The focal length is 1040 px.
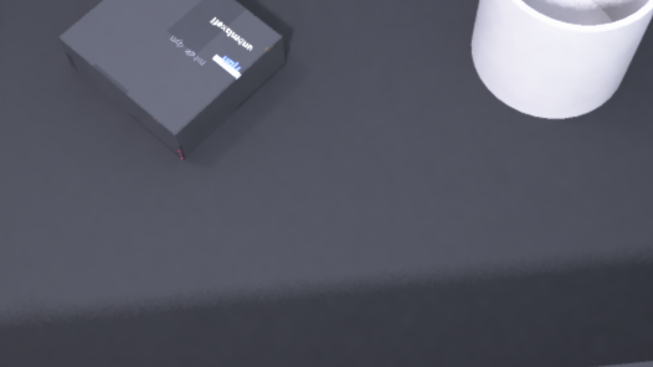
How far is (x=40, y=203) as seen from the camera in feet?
1.723

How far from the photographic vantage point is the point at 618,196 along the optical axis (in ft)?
1.711

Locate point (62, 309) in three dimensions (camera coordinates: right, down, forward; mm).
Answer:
(-125, 59, 502)

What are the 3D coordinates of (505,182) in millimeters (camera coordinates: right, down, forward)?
(91, 0, 526)

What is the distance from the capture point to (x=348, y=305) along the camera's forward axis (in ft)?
1.642

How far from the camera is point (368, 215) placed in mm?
520

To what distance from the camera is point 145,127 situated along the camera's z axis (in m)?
0.538

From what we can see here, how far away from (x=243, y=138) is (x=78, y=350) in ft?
0.432

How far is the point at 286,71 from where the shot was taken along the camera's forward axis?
1.820 ft

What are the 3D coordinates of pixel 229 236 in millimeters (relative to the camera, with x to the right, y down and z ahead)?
(-48, 26, 516)

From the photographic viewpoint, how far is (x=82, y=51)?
0.527 metres

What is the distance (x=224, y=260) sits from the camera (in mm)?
511

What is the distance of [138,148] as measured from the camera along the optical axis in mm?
537
